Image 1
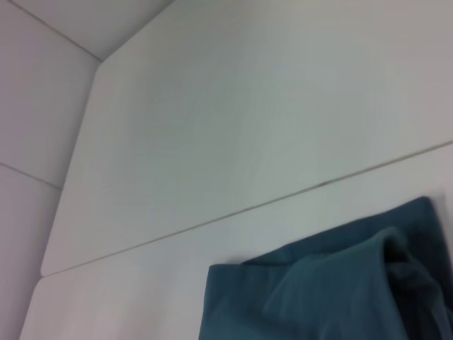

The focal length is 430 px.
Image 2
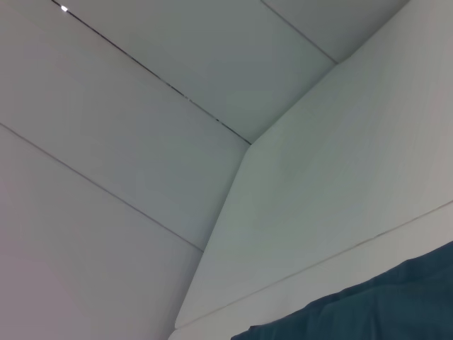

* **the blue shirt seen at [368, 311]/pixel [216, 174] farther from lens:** Pixel [216, 174].
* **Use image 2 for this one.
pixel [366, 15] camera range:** 89.2 cm.
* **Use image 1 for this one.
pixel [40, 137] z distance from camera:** 103.3 cm.
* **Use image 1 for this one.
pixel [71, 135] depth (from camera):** 109.3 cm.
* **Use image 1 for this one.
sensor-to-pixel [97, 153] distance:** 94.6 cm.
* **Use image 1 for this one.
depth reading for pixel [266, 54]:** 63.8 cm.
